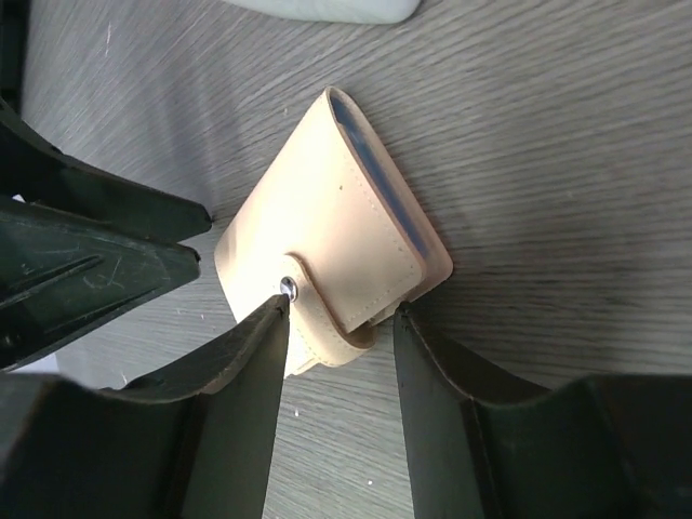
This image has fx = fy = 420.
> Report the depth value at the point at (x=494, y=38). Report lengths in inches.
Close to 4.5 inches.
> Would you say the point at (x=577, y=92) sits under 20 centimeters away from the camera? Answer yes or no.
yes
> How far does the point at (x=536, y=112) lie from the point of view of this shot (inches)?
Somewhere near 4.3 inches.
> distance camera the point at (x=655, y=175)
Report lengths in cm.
Estimated at 9.4 centimeters.
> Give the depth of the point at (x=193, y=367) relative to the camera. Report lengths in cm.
8.6 centimeters, roughly.
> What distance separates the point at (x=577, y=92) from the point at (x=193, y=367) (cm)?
Best guess: 10.9 centimeters.
